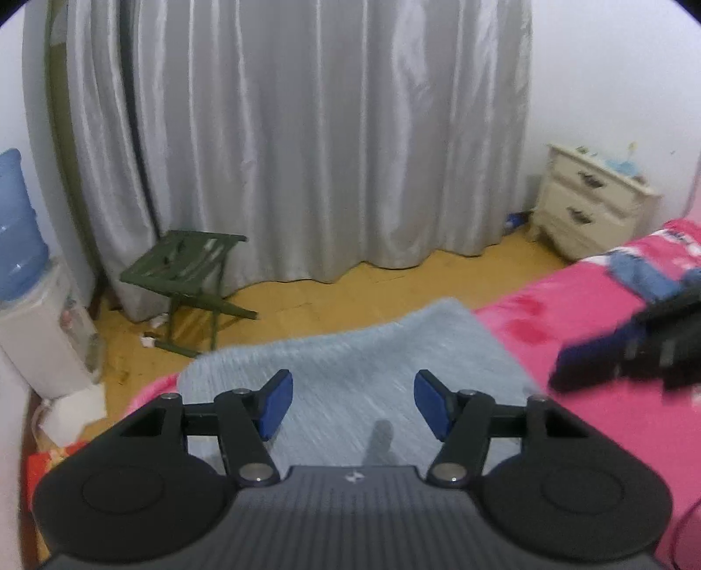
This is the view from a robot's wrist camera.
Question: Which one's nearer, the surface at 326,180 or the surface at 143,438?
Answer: The surface at 143,438

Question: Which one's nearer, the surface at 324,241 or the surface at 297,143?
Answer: The surface at 297,143

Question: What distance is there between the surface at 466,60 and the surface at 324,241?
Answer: Roughly 0.841 metres

